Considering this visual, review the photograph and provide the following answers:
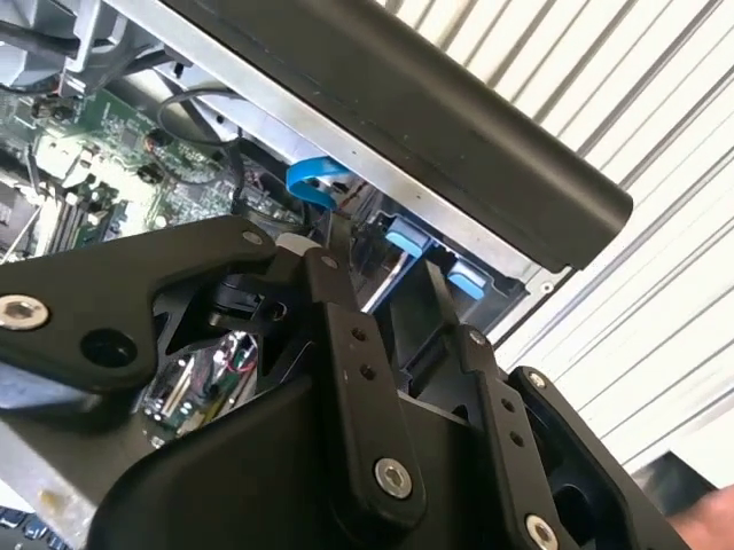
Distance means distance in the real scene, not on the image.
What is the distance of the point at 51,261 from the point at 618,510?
0.372 feet

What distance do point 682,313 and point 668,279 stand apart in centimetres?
3.4

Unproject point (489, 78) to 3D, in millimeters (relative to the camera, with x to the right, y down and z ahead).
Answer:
(82, -129, 300)

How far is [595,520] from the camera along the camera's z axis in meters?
0.09

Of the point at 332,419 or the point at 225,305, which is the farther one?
the point at 225,305

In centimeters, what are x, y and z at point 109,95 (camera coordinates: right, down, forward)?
(-18.1, -12.6, 31.8)

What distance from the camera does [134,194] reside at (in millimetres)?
348

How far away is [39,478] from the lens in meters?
0.06

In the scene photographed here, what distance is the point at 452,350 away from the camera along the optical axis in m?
0.12

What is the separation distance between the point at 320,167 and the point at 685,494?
71.8 cm

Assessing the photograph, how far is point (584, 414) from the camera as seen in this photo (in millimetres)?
408

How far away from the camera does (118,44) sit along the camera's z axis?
189mm

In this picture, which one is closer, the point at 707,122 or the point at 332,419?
the point at 332,419

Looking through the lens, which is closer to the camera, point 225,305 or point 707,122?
point 225,305

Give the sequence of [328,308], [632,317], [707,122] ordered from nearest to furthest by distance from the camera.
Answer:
[328,308], [707,122], [632,317]

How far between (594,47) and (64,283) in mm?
320

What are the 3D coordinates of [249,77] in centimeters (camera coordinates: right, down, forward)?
(-4.0, -6.7, 15.5)

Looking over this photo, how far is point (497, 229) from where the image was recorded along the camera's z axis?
167mm

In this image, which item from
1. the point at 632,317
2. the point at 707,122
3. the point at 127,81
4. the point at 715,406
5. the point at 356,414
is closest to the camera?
the point at 356,414

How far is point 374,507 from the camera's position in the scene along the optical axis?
2.37 inches

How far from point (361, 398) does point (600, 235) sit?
0.13m

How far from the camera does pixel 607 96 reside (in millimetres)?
295

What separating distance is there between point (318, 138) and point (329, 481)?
0.12 metres
